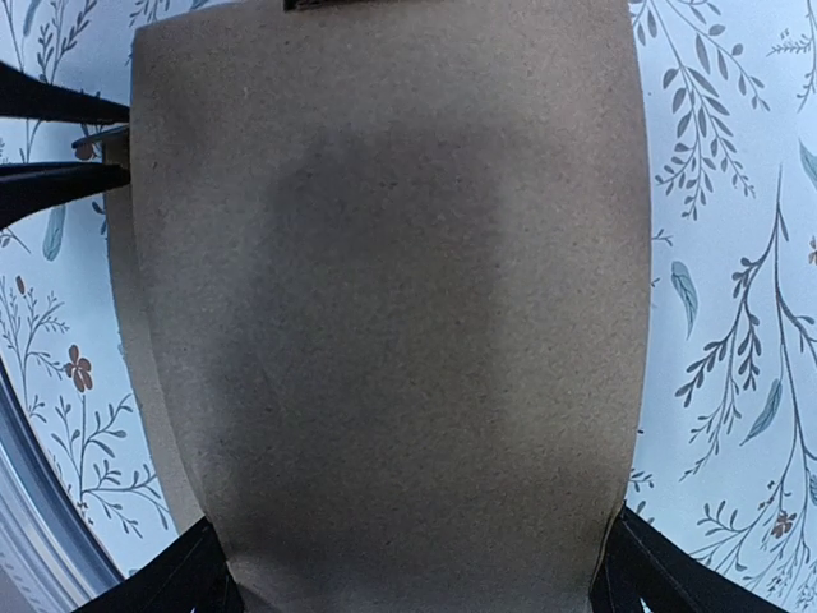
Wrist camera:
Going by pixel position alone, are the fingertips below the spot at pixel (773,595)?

No.

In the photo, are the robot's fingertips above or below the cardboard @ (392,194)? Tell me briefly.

The robot's fingertips appear below the cardboard @ (392,194) in the photo.

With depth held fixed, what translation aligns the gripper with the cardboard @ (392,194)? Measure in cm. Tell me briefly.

About 0.4 cm to the left and 7.5 cm up.

